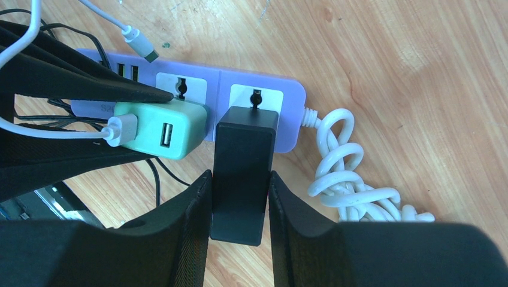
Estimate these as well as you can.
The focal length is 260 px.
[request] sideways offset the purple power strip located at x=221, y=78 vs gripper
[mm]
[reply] 13 mm to the left, approximately.
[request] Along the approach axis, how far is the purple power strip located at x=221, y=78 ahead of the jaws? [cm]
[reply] 5.5 cm forward.
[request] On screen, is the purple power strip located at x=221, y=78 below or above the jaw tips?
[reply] In the frame, the purple power strip located at x=221, y=78 is above the jaw tips.
